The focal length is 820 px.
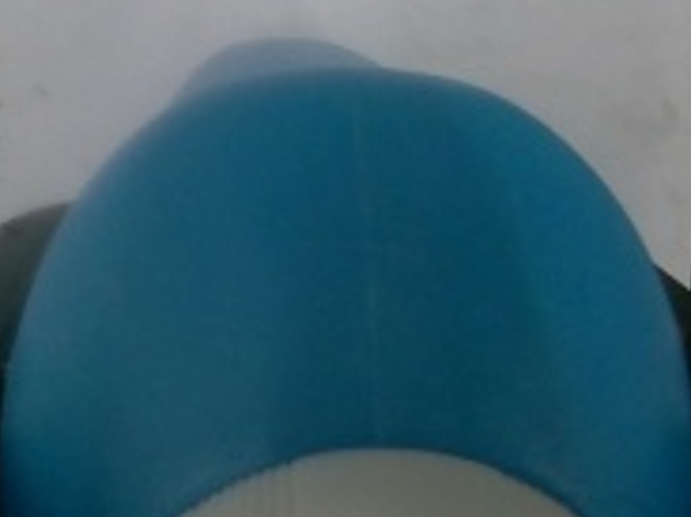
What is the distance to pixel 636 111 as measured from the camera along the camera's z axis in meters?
0.220

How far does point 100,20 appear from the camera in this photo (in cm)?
19.3

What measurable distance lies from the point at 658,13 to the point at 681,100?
2.3 cm

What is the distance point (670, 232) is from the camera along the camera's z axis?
0.230 m

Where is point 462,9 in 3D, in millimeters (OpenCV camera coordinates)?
(29, -63, 209)

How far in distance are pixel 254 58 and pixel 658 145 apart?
0.106 m

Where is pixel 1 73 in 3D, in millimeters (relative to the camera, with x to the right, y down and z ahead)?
(-85, -46, 191)

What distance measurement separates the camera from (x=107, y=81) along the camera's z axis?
0.196 m

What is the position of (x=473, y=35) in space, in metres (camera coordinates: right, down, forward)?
(0.032, -0.056, 0.211)

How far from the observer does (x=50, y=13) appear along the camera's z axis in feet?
0.624

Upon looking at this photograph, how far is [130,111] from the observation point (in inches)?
7.81

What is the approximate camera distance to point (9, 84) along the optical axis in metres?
0.192

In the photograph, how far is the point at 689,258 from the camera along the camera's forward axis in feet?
0.762

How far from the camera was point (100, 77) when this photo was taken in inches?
7.70
